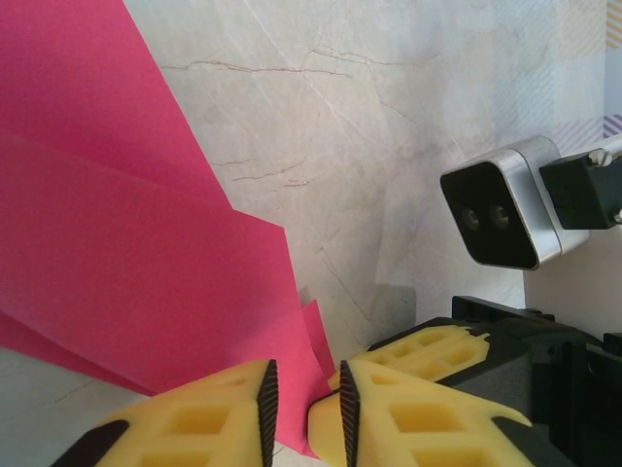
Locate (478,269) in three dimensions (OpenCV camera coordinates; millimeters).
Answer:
(105, 21, 230)

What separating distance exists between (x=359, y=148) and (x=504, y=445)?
0.113 meters

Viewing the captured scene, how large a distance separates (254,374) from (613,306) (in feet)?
0.397

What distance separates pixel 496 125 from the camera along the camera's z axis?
9.48 inches

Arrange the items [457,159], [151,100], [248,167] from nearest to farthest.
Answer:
[151,100]
[248,167]
[457,159]

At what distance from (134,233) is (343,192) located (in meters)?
0.078

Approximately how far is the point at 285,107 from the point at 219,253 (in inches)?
2.03

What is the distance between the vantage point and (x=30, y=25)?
75mm

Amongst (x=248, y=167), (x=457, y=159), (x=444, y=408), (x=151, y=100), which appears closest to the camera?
(x=444, y=408)

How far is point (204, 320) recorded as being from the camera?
0.103 meters

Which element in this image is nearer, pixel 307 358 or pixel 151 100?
pixel 151 100

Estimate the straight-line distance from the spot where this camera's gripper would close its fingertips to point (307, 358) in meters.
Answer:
0.035

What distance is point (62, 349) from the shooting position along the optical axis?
81 mm

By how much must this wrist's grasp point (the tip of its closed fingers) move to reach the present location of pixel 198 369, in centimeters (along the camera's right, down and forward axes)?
(-3.0, 0.1, 1.0)

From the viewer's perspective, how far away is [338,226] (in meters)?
0.141

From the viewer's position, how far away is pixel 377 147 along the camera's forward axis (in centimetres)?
15.6

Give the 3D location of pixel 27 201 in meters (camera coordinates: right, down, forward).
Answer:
(-0.055, -0.007, 0.075)

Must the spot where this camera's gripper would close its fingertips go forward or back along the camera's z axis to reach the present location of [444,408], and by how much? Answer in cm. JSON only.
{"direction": "back", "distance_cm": 2.6}

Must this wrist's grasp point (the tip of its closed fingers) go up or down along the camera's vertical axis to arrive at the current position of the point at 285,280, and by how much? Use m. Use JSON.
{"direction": "up", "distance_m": 0.020}

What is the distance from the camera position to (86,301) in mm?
83

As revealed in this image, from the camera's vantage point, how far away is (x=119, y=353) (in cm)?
8.9

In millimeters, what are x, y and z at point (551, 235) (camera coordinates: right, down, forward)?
(81, 0, 124)

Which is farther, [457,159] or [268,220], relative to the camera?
[457,159]

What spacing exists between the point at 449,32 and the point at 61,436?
0.225 metres

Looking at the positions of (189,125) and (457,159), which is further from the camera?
(457,159)

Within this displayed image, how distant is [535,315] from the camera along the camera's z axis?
14.7cm
